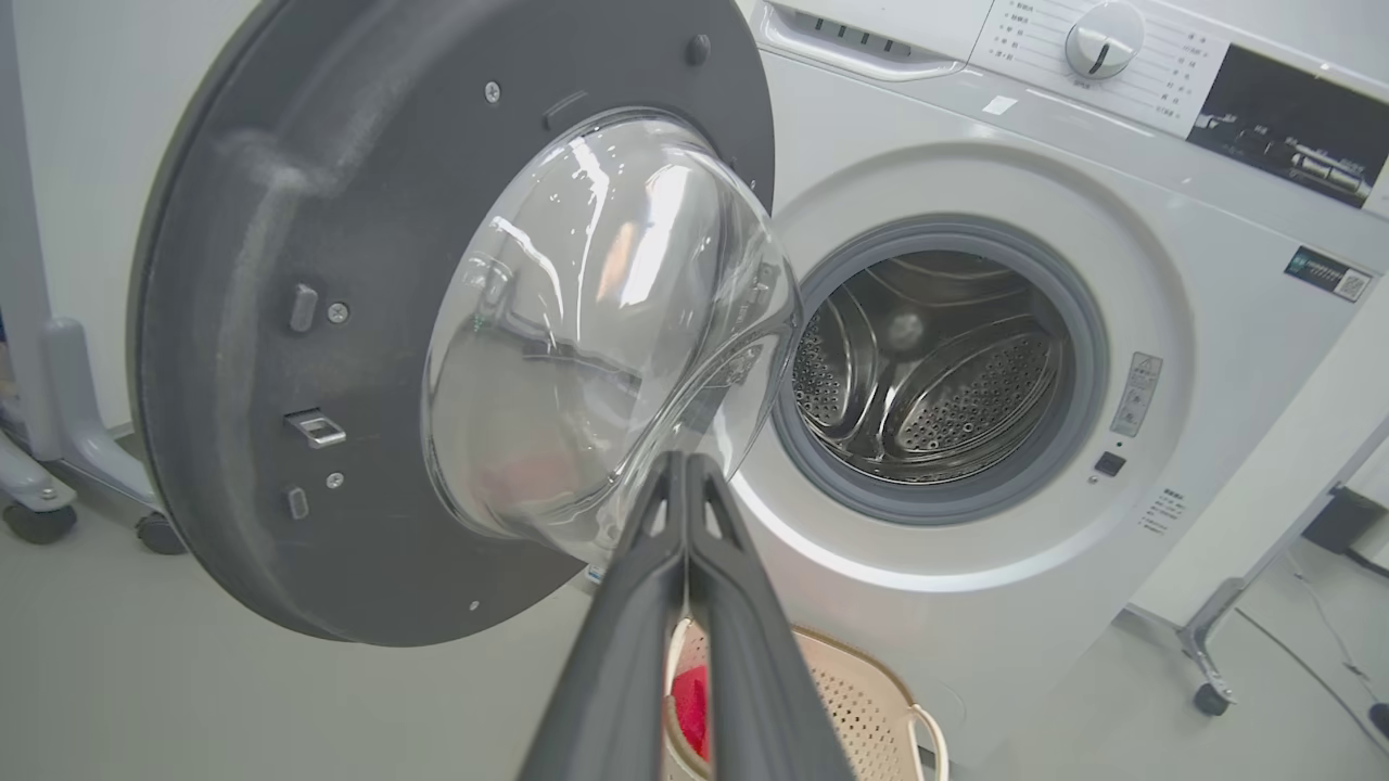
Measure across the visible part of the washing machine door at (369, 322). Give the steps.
Physical size ≈ 33.1 cm
Opposite edges: (131, 322), (794, 322)
Apparent size = 794 − 131 = 663 px
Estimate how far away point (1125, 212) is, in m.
0.430
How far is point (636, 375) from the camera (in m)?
0.283
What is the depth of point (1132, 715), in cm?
90.6
